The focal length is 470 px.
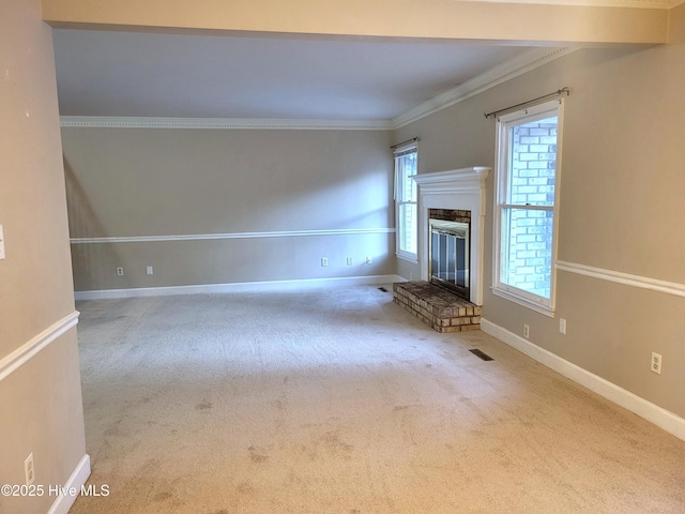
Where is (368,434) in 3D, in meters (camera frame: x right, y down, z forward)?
(0.15, 1.02, 2.67)

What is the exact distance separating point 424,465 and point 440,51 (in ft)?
9.74

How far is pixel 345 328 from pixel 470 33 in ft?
10.4

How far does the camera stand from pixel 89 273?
6531 millimetres

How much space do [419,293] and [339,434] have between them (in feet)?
9.21

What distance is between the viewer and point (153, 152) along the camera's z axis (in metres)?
6.52

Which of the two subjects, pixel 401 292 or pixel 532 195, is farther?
pixel 401 292

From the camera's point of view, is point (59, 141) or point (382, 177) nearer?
point (59, 141)

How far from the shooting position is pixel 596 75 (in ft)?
10.1

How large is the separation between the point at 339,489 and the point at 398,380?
134 centimetres

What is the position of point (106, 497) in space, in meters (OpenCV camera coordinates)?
(-1.09, 1.11, 2.16)

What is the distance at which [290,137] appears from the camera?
6.92m

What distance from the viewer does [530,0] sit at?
7.97 feet

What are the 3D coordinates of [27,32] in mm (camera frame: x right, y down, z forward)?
(-1231, -876, 1821)

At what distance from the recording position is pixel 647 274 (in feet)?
9.03

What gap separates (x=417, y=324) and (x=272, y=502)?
3063mm

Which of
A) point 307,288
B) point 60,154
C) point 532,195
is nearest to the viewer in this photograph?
point 60,154

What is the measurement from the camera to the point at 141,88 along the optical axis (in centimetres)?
473

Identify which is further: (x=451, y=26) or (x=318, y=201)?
(x=318, y=201)

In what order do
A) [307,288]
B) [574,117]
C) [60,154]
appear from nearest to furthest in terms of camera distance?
[60,154] → [574,117] → [307,288]

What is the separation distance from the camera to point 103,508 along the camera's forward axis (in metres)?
2.08

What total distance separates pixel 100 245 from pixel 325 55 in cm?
454

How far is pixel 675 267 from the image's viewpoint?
2.57 metres
